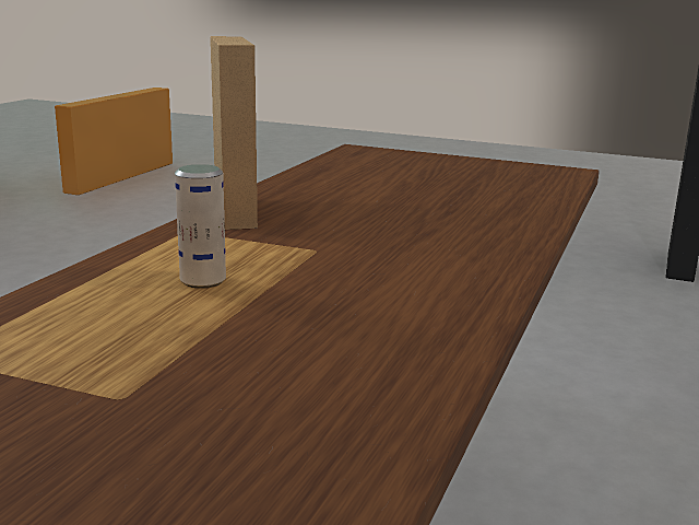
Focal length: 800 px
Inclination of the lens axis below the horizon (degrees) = 19
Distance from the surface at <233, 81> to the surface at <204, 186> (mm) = 248
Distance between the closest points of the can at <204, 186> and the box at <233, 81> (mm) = 178
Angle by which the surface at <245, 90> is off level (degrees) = 90
